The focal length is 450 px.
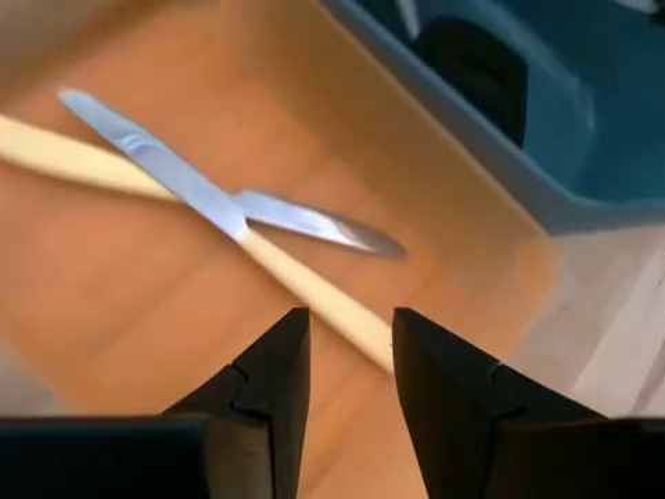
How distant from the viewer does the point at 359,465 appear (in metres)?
0.230

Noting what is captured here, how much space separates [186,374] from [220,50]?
0.177 m

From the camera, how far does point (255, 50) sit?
25.4 cm

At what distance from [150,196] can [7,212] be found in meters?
0.062

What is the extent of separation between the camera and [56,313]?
19.4cm

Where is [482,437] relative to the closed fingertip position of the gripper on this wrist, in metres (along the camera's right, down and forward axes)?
(0.015, 0.005, -0.049)

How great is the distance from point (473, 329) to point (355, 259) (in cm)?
8.5

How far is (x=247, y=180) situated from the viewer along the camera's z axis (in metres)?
0.241

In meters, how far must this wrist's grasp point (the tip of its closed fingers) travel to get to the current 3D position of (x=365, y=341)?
0.129

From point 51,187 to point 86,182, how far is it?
0.054 feet

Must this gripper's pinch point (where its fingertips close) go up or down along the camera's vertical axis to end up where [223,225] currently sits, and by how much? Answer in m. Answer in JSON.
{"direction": "up", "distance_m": 0.032}

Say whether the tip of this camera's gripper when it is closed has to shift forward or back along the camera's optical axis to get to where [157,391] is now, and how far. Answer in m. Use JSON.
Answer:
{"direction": "forward", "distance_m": 0.093}

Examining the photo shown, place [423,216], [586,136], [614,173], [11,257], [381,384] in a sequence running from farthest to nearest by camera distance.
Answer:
[586,136]
[614,173]
[423,216]
[381,384]
[11,257]

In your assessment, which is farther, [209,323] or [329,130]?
[329,130]

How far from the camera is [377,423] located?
238 mm

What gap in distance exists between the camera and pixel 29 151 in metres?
0.194

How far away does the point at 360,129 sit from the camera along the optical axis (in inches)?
9.60

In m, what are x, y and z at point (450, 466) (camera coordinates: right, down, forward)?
(0.019, 0.035, 0.072)

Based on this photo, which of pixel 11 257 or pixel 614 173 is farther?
pixel 614 173

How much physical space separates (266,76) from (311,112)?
0.033 meters

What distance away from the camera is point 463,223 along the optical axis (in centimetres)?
24.5

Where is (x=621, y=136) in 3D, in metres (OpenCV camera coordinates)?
(0.197, -0.077, 0.313)

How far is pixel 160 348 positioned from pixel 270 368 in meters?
0.154

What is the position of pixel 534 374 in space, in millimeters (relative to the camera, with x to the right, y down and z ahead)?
(124, 78, 281)

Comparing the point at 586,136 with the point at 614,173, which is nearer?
the point at 614,173

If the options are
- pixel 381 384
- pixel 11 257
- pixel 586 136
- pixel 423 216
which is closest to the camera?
pixel 11 257

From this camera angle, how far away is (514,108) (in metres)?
0.317
